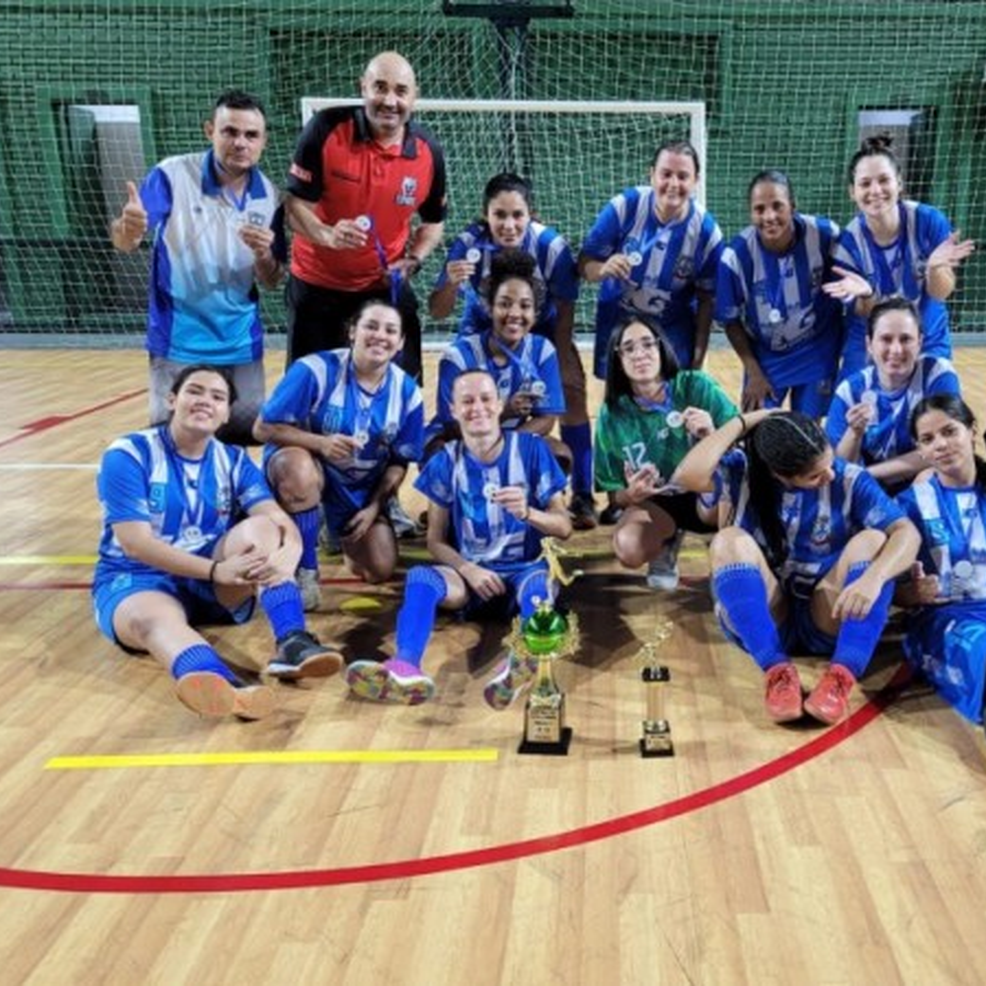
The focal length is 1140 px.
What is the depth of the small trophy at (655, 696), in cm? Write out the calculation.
Opposite edges: (659, 625), (659, 757)
Actual size ~ 33.8 cm
Apparent size = 757 - 625 = 132 px
Distance from the camera = focal length * actual size / apparent size = 1140 * 33.8 / 132 = 291.9 cm
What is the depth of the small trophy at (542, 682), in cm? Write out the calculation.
Opposite edges: (548, 604), (539, 754)
Actual size ~ 38.7 cm
Apparent size = sqrt((548 - 539)**2 + (754 - 604)**2) = 150 px
Distance from the camera = focal length * actual size / apparent size = 1140 * 38.7 / 150 = 294.1 cm
